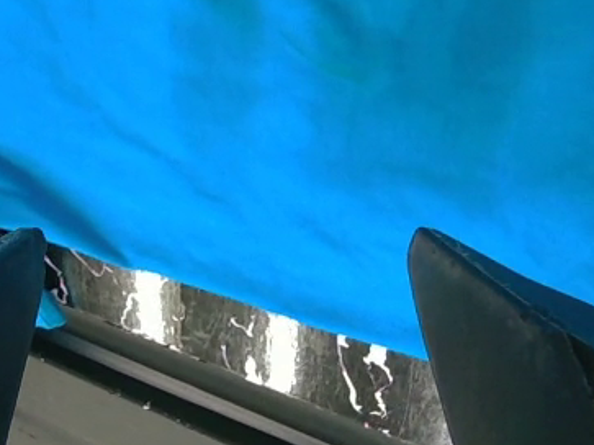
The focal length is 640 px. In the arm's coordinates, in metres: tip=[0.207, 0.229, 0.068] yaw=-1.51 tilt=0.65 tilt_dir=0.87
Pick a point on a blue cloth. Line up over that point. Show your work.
Blue cloth: at (228, 25)
Where the gripper would land: (317, 154)
Error right in the image ≈ -0.030 m
Error up in the image ≈ 0.037 m
Image right, in the arm's axes = (cos(yaw), sin(yaw)) = (cos(-1.51), sin(-1.51)) = (0.061, -0.998)
Image up, in the arm's axes = (-sin(yaw), cos(yaw)) = (0.998, 0.061)
Move = error right × image right + error up × image up = -0.030 × (0.061, -0.998) + 0.037 × (0.998, 0.061) = (0.035, 0.032) m
New position = tip + move = (0.207, 0.229) + (0.035, 0.032) = (0.242, 0.261) m
Distance to move = √(0.035² + 0.032²) = 0.047 m
Lined up to begin with (within 0.02 m)? 0.047 ≥ 0.02, so no
